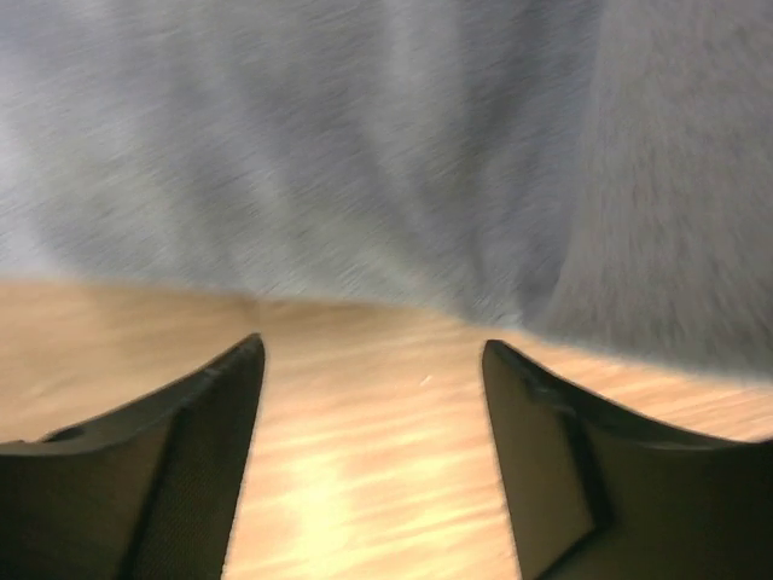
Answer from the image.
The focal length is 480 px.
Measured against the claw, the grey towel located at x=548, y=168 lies right.
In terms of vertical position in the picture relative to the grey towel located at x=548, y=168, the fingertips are further down.
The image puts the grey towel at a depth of 0.163 m.
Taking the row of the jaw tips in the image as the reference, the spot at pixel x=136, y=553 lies below it.
